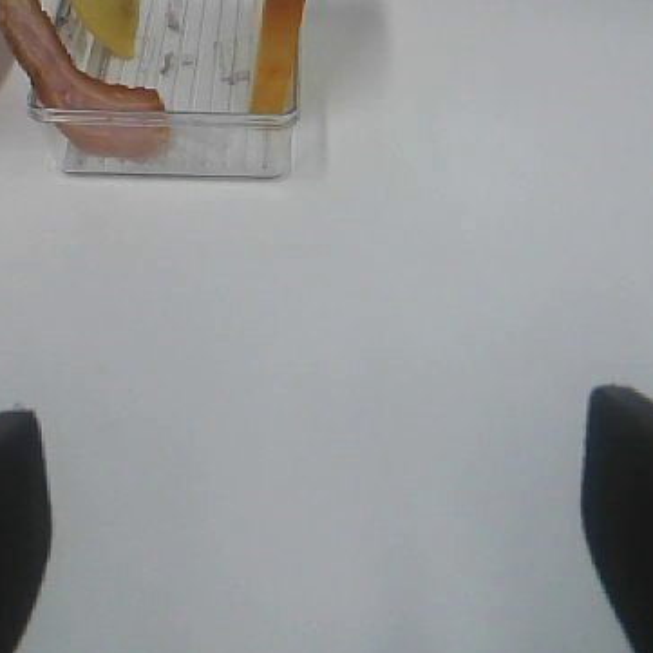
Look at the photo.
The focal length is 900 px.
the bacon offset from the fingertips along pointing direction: 34.6 cm.
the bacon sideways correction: Left 11.2 cm.
